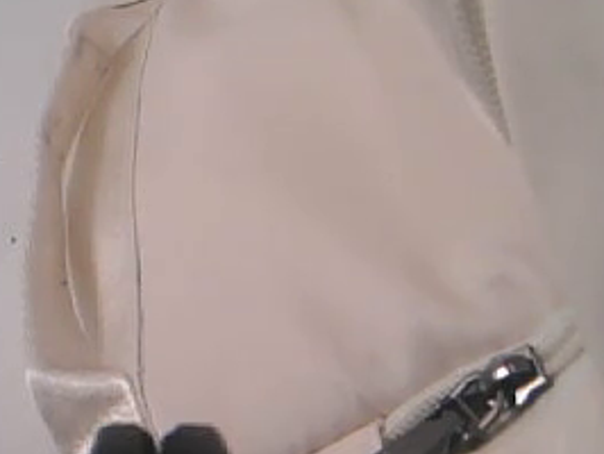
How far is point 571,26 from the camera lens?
0.138 m

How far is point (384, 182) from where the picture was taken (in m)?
0.245

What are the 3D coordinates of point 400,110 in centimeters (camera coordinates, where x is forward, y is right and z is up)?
(25.7, 2.2, 2.6)

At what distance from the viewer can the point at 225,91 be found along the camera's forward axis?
0.951 ft

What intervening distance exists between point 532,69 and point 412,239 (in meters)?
0.092

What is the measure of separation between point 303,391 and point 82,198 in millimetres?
108

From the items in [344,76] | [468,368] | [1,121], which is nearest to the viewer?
[468,368]

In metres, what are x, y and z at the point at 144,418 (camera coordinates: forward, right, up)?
(0.242, -0.034, -0.042)

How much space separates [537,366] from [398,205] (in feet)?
0.169

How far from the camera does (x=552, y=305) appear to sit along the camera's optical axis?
20.7 centimetres

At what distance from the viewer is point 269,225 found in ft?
0.832

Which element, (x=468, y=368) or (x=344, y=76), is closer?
(x=468, y=368)

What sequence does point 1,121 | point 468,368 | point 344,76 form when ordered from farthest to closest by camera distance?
point 1,121 → point 344,76 → point 468,368

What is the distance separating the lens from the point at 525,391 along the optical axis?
0.200m

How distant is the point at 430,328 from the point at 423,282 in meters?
0.011

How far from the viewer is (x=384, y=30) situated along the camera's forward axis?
274mm

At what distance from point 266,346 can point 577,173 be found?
4.22 inches

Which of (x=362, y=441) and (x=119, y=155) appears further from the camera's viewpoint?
(x=119, y=155)

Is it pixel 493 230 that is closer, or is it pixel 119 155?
pixel 493 230

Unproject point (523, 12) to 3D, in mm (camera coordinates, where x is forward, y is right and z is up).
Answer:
(142, 27, 26)

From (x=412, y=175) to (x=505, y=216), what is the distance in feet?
0.087

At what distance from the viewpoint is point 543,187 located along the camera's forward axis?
0.484 feet

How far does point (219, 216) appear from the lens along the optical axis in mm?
264
